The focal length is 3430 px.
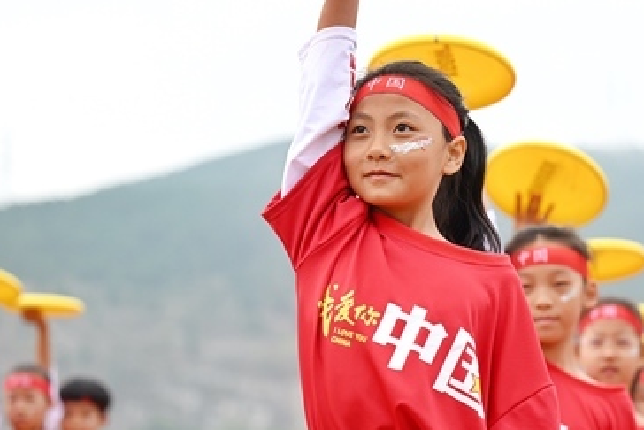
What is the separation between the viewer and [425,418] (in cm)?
716

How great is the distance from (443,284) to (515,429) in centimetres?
36

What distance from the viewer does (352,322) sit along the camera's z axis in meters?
7.35

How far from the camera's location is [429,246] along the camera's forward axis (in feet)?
24.9

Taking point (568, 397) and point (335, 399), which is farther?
point (568, 397)

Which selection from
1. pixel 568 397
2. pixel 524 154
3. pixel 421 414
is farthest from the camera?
pixel 524 154

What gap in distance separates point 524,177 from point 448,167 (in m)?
5.17

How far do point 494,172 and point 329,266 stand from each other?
5531 millimetres

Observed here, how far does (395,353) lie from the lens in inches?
286

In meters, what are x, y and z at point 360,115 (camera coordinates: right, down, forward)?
(0.09, -0.22, 7.77)

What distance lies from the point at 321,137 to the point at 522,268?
10.5ft

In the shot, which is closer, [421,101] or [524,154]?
[421,101]

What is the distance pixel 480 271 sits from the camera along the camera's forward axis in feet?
24.9

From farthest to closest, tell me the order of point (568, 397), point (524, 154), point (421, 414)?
point (524, 154) > point (568, 397) > point (421, 414)

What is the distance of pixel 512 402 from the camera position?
750 cm

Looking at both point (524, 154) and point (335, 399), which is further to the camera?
point (524, 154)

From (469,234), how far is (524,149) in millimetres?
4707

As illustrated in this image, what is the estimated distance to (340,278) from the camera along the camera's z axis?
24.5 feet

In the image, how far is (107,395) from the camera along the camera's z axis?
21.4 meters

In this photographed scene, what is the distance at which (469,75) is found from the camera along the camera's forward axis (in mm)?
11283

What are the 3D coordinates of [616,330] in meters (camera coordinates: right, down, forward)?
(1.16, 0.45, 13.44)

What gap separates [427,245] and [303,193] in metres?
0.33

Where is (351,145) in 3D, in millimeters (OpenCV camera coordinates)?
(66, -156, 7755)
